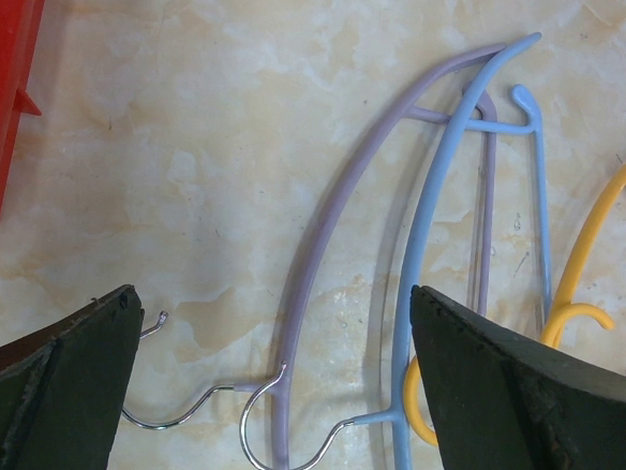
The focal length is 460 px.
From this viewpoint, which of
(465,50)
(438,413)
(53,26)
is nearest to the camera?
(438,413)

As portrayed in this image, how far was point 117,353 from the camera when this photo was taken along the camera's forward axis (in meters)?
0.122

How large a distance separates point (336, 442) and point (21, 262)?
18.3 centimetres

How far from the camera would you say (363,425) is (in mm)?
253

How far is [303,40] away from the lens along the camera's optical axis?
255 millimetres

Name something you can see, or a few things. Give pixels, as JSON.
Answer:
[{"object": "lavender hanger", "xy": [326, 226]}]

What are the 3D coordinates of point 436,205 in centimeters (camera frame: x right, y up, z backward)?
(7.1, 1.7, -27.4)

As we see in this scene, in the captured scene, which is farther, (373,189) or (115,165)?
(373,189)

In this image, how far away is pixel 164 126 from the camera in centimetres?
22.9

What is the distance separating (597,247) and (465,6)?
172 millimetres

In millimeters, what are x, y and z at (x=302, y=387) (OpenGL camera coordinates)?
(-6, -81, -244)

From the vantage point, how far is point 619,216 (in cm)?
31.5

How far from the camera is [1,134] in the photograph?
144 millimetres

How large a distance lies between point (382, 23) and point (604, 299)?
22.1cm

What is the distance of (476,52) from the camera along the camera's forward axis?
28.4cm

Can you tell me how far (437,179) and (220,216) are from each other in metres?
0.119

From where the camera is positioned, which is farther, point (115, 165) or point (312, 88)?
point (312, 88)

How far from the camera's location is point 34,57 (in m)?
0.212
